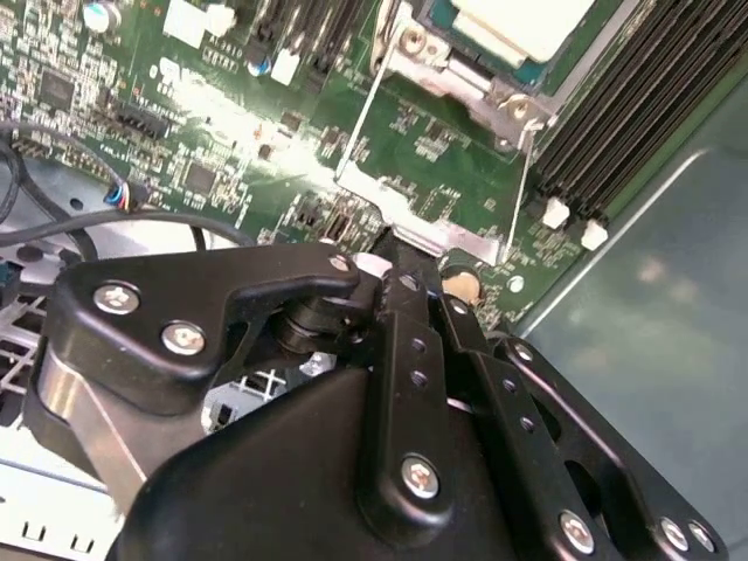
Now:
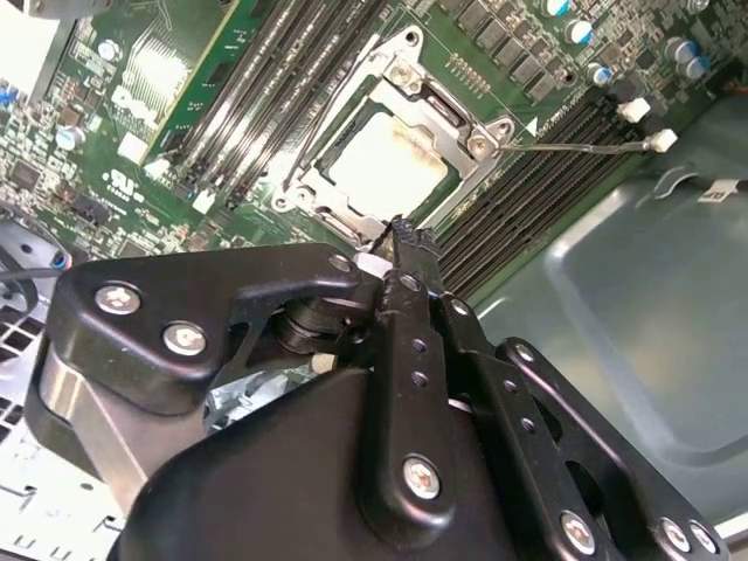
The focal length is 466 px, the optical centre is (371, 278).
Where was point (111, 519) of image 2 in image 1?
hidden
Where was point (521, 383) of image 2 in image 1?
on the gripper
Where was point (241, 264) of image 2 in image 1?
on the gripper
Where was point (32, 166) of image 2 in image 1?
[63, 75]
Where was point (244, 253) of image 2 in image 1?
on the gripper
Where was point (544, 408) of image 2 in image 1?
on the gripper
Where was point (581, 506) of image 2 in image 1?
on the gripper
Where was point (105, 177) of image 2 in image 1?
[153, 72]
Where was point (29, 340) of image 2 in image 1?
hidden
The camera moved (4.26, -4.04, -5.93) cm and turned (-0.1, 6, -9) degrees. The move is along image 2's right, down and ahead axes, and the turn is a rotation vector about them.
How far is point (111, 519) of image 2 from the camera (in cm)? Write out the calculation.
Same point in image 1: hidden, so can't triangulate
Depth ≈ 23.7 cm
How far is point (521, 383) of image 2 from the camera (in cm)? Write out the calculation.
Same point in image 1: it moves with the camera, so can't triangulate
Depth ≈ 9.7 cm
